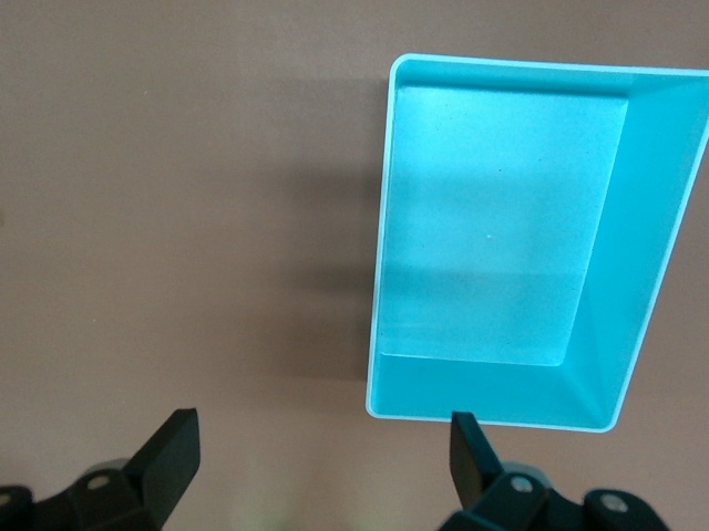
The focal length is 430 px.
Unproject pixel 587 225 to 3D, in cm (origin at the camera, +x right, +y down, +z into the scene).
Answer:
(23.8, -4.4, 44.1)

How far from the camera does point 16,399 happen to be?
546 millimetres

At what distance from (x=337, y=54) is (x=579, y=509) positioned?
39.9cm

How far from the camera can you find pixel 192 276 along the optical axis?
1.570 feet

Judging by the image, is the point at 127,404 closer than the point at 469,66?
No

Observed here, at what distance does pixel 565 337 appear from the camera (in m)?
0.484

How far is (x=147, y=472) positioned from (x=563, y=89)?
432 mm

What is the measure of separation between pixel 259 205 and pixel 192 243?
89 millimetres

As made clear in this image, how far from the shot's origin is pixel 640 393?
0.506 m

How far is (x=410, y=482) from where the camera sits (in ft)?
1.848

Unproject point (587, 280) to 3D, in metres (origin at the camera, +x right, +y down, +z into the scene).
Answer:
(0.246, 0.014, 0.455)

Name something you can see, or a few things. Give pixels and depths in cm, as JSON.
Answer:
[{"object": "box", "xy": [654, 222], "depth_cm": 36.3}]

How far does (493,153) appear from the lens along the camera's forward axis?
1.382 feet

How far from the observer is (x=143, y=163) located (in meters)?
0.440

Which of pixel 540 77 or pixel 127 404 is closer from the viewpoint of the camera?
pixel 540 77

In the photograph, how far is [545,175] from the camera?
42.7 cm

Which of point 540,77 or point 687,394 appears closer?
point 540,77

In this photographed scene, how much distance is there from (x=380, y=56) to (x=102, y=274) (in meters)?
0.382
